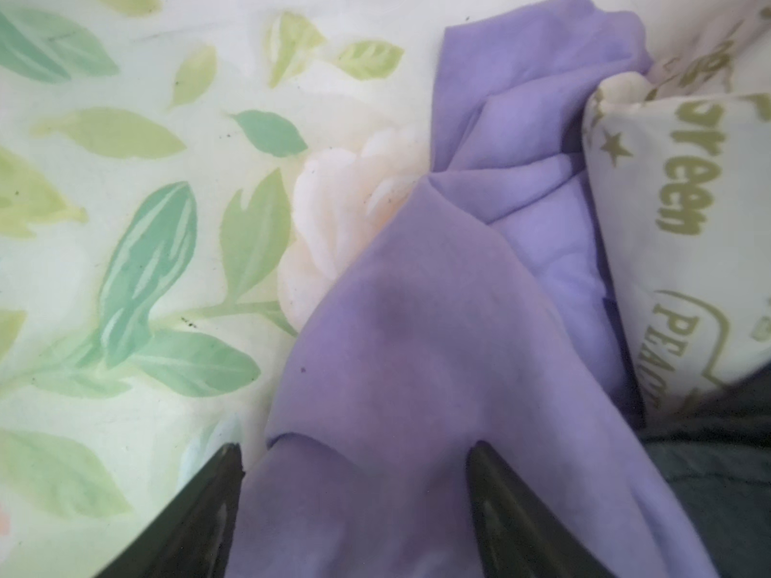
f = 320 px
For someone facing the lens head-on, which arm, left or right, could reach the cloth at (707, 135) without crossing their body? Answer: left
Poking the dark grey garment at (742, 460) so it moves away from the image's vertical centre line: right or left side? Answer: left
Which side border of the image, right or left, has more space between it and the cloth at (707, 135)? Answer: left
